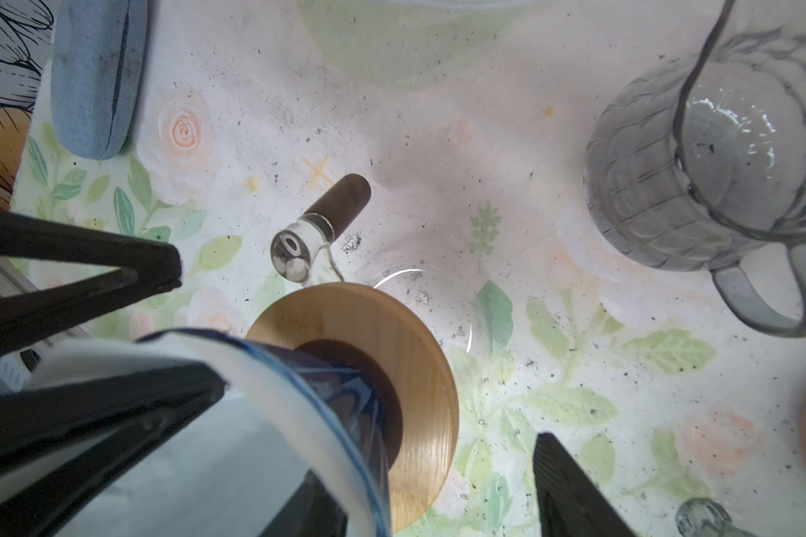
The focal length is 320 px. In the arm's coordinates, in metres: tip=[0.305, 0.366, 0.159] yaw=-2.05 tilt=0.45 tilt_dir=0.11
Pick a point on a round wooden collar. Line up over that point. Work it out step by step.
Round wooden collar: pixel (418, 362)
Spot straight below the gripper: (459, 408)
Offset right in the picture ≈ -0.015 m
Offset up in the picture ≈ 0.016 m
Picture right, in the arm's axes = (cos(yaw), sin(yaw)) = (cos(-2.05), sin(-2.05)) = (-0.461, -0.887)
Picture up, in the arm's axes = (-sin(yaw), cos(yaw)) = (0.887, -0.461)
Move = offset right · picture right + offset up · picture up = -0.015 · (-0.461, -0.887) + 0.016 · (0.887, -0.461) = (0.021, 0.006) m
Goal = tip + move = (0.305, 0.366) + (0.021, 0.006) = (0.326, 0.372) m
Length of the move = √(0.021² + 0.006²) = 0.022 m
Lined up before moving (within 0.02 m)? 0.022 ≥ 0.02, so no
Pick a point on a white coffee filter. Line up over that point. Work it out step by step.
White coffee filter: pixel (295, 387)
Spot straight below the gripper: (459, 408)
Offset right in the picture ≈ -0.025 m
Offset up in the picture ≈ 0.029 m
Picture right, in the arm's axes = (cos(yaw), sin(yaw)) = (cos(-2.05), sin(-2.05)) = (-0.461, -0.887)
Picture up, in the arm's axes = (-sin(yaw), cos(yaw)) = (0.887, -0.461)
Move = offset right · picture right + offset up · picture up = -0.025 · (-0.461, -0.887) + 0.029 · (0.887, -0.461) = (0.037, 0.009) m
Goal = tip + move = (0.305, 0.366) + (0.037, 0.009) = (0.342, 0.375) m
Length of the move = √(0.037² + 0.009²) = 0.038 m
Lined up before moving (within 0.02 m)? 0.038 ≥ 0.02, so no
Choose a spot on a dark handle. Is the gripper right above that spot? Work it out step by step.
Dark handle: pixel (344, 200)
Spot straight below the gripper: (459, 408)
Offset right in the picture ≈ -0.078 m
Offset up in the picture ≈ 0.079 m
Picture right, in the arm's axes = (cos(yaw), sin(yaw)) = (cos(-2.05), sin(-2.05)) = (-0.461, -0.887)
Picture up, in the arm's axes = (-sin(yaw), cos(yaw)) = (0.887, -0.461)
Move = offset right · picture right + offset up · picture up = -0.078 · (-0.461, -0.887) + 0.079 · (0.887, -0.461) = (0.106, 0.033) m
Goal = tip + move = (0.305, 0.366) + (0.106, 0.033) = (0.411, 0.399) m
Length of the move = √(0.106² + 0.033²) = 0.111 m
Lined up (within 0.02 m)? 0.111 ≥ 0.02, so no
